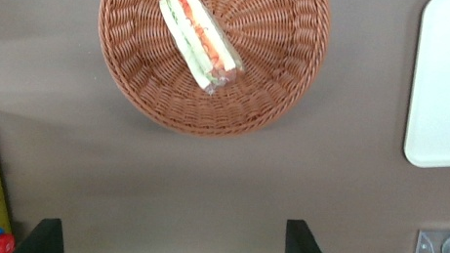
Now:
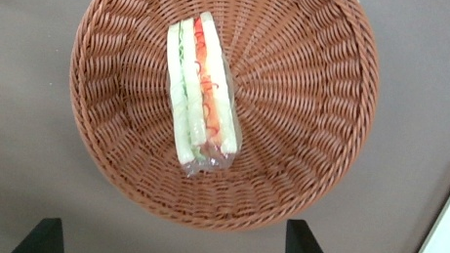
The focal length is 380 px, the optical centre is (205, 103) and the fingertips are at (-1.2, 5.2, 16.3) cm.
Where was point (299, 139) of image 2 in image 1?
[285, 42]
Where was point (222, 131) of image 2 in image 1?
[221, 57]
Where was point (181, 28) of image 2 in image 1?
out of view
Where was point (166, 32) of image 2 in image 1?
[158, 6]
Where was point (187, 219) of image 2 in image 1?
[228, 130]
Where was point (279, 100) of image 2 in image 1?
[259, 20]
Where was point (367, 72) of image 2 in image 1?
out of view
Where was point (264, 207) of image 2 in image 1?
[278, 101]
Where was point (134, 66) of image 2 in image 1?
[147, 40]
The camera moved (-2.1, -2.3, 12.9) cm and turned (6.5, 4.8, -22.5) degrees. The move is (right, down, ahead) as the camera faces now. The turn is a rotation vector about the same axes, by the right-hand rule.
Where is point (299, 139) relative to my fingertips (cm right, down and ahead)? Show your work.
Match in image 1: (285, 42)
Lens distortion: small
Corrected for the turn = (285, 42) rotated by (-6.5, -4.8, 22.5) degrees = (261, 113)
Shift in x = 261 − 299 = -38 px
Pixels from centre = 261 − 205 = 56 px
Depth = (focal length × move right − pixels from centre × move ahead) / shift = (380 × (-2.1) − 56 × 12.9) / (-38) = (-798 − 722.4) / (-38) = -1520.4 / (-38) = 40.0 cm
Right of the camera = (x − centre x) × depth / focal length = (299 − 205) × 40.0 / 380 = 9.9 cm
Down from the camera = (y − centre y) × depth / focal length = (139 − 103) × 40.0 / 380 = 3.8 cm
Offset = (right, down, depth) − fingertips = (9.9, 3.8, 40.0) − (-1.2, 5.2, 16.3) = (11.1, -1.4, 23.7) cm
Is that point where the fingertips would close? no
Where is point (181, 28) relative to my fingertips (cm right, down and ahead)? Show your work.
Match in image 1: out of view, so can't triangulate
Depth ≈ 36.0 cm
Right of the camera = (x − centre x) × depth / focal length = (181 − 205) × 36.0 / 380 = -2.3 cm
Down from the camera = (y − centre y) × depth / focal length = (28 − 103) × 36.0 / 380 = -7.1 cm
Offset = (right, down, depth) − fingertips = (-2.3, -7.1, 36.0) − (-1.2, 5.2, 16.3) = (-1.1, -12.3, 19.7) cm
Is that point where the fingertips would close? no
